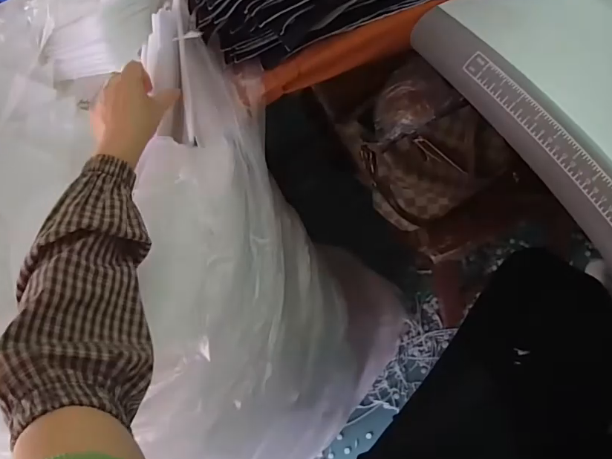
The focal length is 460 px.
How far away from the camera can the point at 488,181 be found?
0.66m

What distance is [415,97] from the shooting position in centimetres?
57.4

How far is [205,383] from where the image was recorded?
0.39 m

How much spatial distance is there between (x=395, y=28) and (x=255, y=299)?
1.073 feet

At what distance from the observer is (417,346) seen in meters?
1.04

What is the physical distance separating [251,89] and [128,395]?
0.33m

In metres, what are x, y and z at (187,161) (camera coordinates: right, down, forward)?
(-0.121, -0.071, 0.454)

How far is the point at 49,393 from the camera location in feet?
0.80

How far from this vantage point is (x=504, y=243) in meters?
1.04

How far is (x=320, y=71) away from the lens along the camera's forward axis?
47.5 centimetres

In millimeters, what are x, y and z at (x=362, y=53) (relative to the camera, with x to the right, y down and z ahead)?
(59, -195, 473)

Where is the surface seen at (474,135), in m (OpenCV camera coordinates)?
(0.227, -0.131, 0.583)

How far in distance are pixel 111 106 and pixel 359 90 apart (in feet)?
1.26

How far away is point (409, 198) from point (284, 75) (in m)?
0.28

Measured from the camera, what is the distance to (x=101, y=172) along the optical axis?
367 millimetres

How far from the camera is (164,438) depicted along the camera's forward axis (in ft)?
1.26
